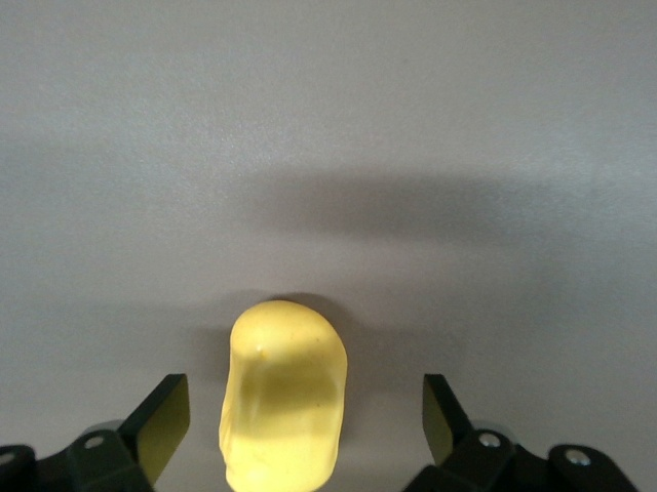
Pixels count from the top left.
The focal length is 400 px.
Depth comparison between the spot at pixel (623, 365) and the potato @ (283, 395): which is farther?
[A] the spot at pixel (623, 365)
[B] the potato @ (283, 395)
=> A
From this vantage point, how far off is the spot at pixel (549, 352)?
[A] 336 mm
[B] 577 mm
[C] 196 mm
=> C
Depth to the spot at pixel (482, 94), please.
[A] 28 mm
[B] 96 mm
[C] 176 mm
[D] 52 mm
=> C
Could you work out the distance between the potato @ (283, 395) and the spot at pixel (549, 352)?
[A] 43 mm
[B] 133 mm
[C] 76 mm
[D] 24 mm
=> B
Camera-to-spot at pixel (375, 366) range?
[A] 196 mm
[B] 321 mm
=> A
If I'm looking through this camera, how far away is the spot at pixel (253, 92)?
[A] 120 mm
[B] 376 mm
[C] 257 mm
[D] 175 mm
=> D
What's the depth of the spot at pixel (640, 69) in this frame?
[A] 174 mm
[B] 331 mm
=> A
